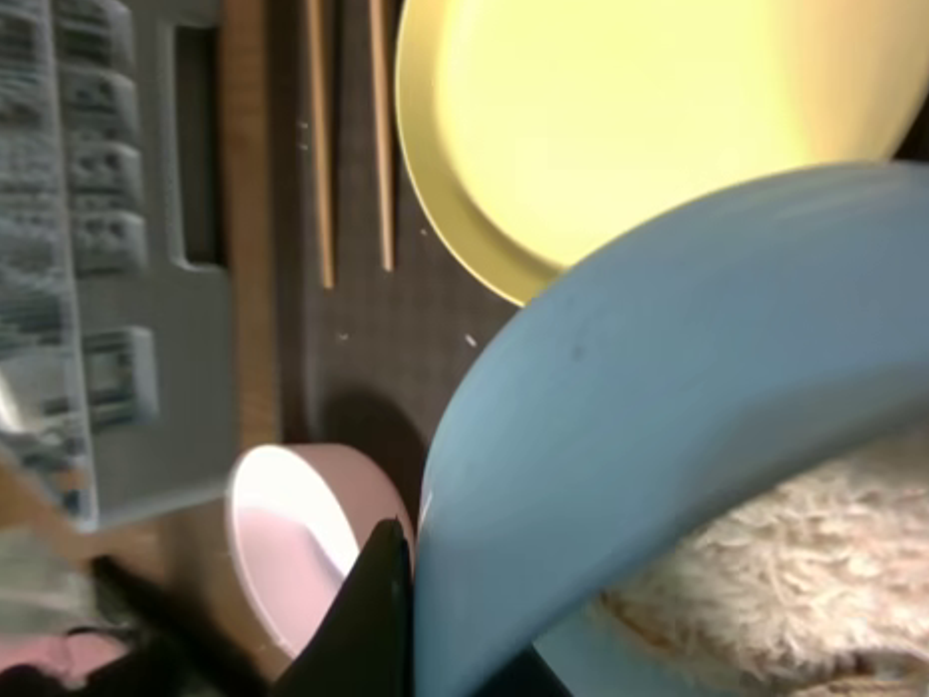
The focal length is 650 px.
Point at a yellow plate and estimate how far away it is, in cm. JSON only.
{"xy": [608, 96], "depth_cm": 22.8}
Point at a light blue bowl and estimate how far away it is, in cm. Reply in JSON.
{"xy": [830, 298], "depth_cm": 5.5}
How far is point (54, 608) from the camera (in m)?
0.984
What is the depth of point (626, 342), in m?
0.064
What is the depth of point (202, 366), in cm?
42.9
